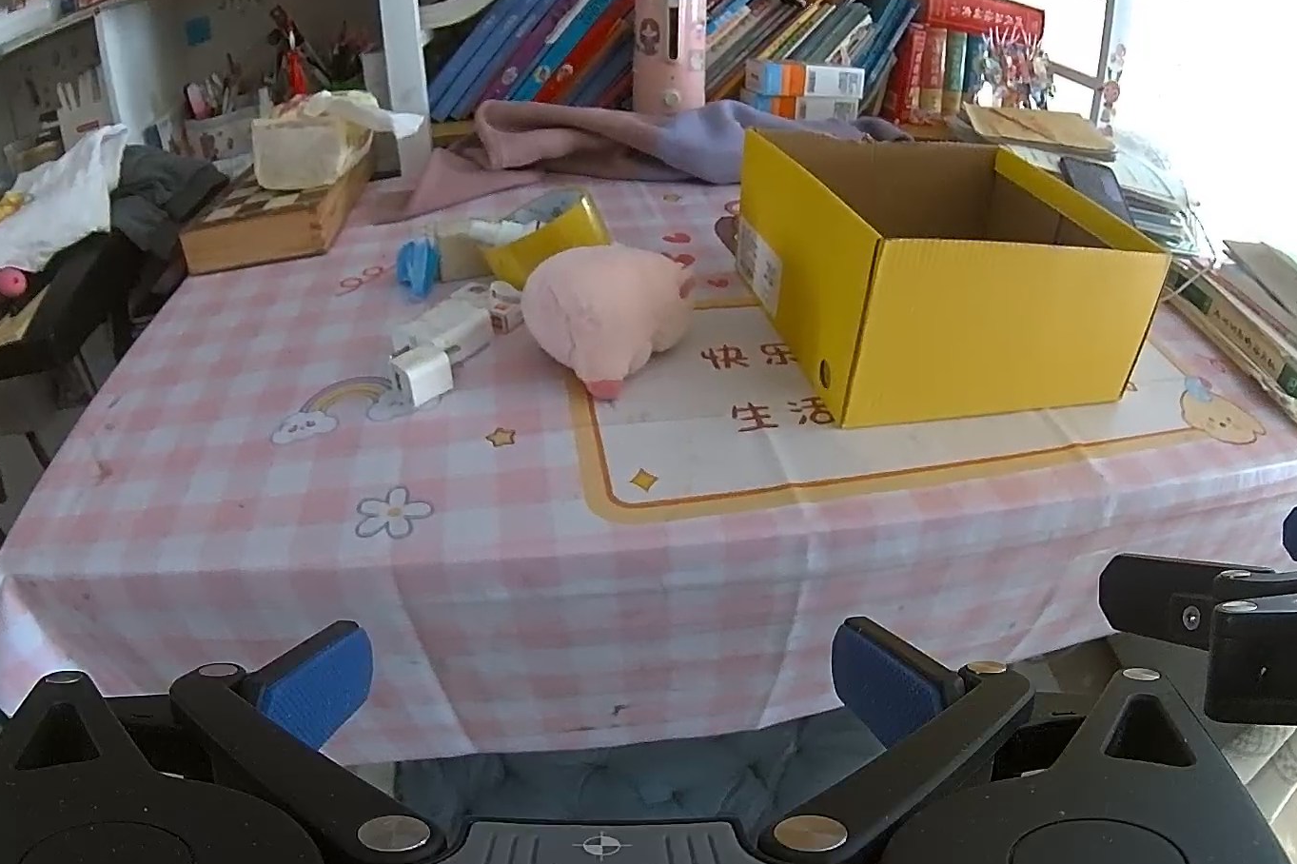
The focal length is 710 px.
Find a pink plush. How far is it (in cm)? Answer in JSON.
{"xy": [604, 305], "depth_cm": 38.6}
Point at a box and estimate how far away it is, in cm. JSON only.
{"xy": [943, 280], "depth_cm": 33.1}
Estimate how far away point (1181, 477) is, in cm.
35.6
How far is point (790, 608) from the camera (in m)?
0.360
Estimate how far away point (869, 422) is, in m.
0.389
